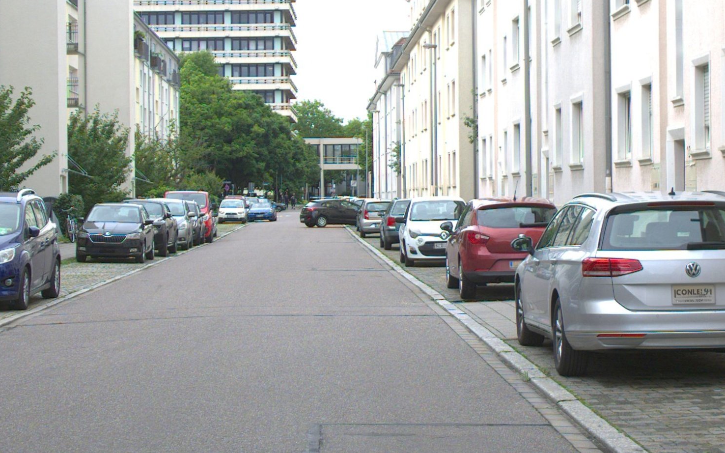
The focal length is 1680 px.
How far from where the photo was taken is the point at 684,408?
38.0 ft

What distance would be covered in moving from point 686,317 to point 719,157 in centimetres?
1513

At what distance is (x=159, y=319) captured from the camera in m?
19.8

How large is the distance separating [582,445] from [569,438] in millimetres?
267

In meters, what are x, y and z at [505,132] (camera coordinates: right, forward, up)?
(5.10, 60.23, 3.34)

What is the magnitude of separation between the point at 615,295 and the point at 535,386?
1022 millimetres

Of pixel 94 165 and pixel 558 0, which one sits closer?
pixel 558 0

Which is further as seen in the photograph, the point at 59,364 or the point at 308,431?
the point at 59,364

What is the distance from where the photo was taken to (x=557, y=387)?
12775 millimetres

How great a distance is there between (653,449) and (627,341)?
2.77 metres

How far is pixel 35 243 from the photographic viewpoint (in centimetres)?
2344

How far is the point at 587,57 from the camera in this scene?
3832cm

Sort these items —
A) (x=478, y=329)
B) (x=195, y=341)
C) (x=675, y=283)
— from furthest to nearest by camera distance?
(x=478, y=329) → (x=195, y=341) → (x=675, y=283)

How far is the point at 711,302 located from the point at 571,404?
1.53m

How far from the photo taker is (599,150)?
36868 mm

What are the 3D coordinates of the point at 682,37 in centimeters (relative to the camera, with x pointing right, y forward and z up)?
(578, 3059, 341)

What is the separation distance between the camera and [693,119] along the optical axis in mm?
29759

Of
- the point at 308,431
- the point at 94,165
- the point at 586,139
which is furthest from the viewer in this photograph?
the point at 94,165

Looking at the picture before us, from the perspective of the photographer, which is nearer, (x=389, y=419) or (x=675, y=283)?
(x=389, y=419)

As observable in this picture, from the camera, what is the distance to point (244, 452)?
382 inches

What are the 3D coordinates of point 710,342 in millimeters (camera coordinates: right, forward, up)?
(2594, 12635, -862)

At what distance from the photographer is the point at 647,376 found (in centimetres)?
1348

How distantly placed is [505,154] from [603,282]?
47945 millimetres
